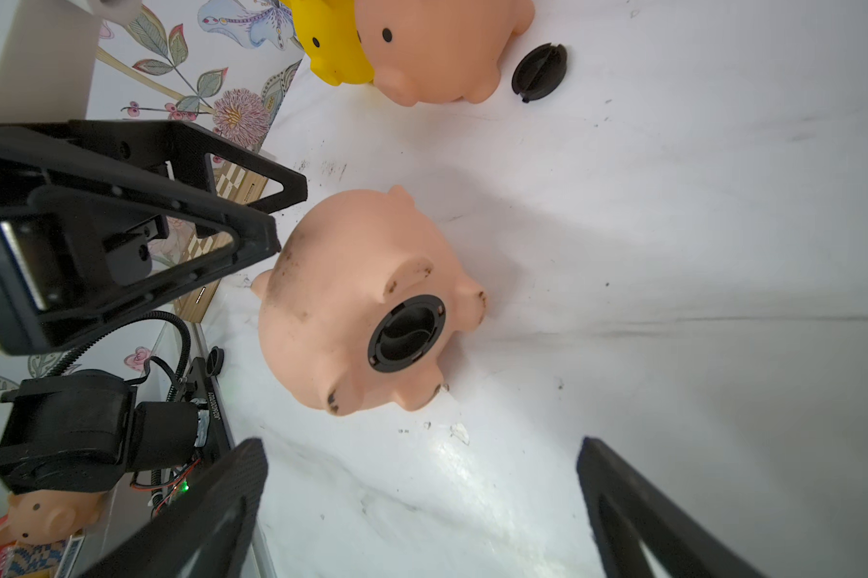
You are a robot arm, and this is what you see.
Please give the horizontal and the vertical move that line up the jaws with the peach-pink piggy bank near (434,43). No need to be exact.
right 7 mm, up 116 mm
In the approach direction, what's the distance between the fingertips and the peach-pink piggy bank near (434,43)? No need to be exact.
156 mm
